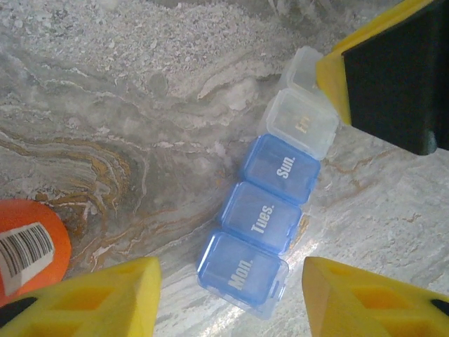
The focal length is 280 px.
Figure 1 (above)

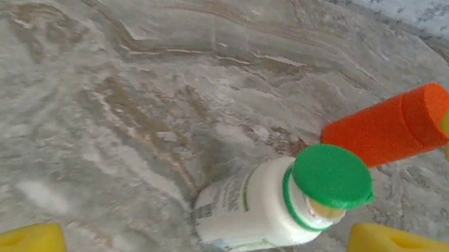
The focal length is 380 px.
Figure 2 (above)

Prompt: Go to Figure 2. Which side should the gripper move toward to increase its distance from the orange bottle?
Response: left

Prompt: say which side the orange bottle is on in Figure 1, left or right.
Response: left

